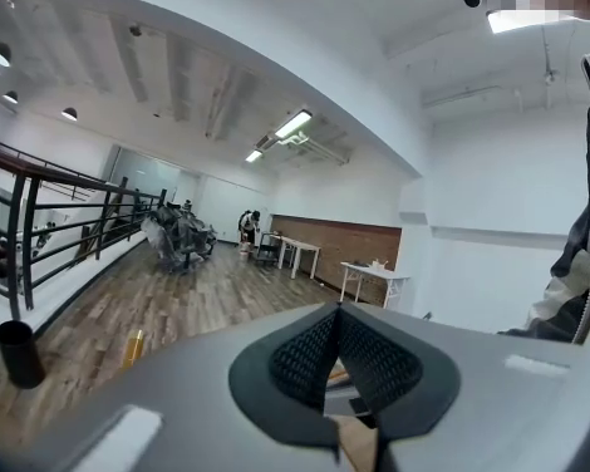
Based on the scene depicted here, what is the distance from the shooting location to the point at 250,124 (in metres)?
4.445

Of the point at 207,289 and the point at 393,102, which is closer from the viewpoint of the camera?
the point at 393,102

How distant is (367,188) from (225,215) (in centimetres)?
456.1

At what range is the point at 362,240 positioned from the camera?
3.336 meters

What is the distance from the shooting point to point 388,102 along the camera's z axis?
159.6 centimetres

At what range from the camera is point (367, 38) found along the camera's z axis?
1305 millimetres

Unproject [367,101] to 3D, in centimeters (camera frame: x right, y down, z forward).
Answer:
(65.3, -130.6, 145.4)

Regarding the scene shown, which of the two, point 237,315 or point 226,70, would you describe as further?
point 226,70

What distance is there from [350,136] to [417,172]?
6.126ft

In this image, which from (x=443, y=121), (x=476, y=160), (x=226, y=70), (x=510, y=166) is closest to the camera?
(x=510, y=166)

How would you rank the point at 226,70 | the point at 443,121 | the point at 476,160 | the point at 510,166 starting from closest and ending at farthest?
the point at 510,166
the point at 476,160
the point at 443,121
the point at 226,70

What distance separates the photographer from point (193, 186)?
6.086m

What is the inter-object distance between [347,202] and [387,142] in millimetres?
2083

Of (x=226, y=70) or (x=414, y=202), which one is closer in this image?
(x=414, y=202)

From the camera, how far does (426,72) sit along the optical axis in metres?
1.462

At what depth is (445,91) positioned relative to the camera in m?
1.543

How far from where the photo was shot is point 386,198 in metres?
2.887

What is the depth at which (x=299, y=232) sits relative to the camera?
5.282 m

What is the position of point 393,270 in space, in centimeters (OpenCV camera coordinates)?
(151.7, 58.0, 270.1)

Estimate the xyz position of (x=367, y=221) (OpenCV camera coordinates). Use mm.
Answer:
(1276, -245, 3185)

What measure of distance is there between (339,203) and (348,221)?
505 mm

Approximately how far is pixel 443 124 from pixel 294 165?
4.500m

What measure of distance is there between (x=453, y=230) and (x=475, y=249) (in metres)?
0.374
